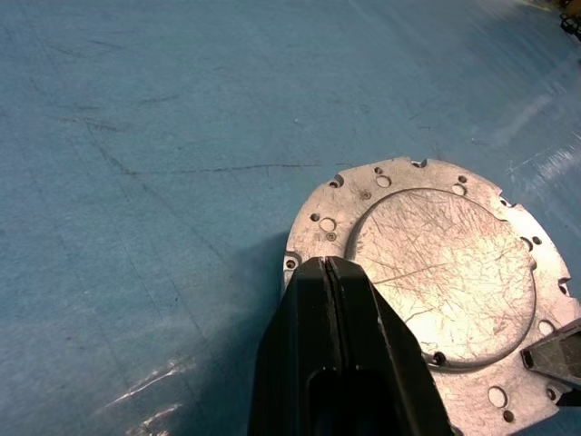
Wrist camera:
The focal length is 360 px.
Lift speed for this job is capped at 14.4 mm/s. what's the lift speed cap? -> 14.4 mm/s
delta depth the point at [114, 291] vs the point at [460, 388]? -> About 2.1 centimetres.
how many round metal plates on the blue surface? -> just one
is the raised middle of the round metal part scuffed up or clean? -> scuffed up
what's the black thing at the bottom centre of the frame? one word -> gripper
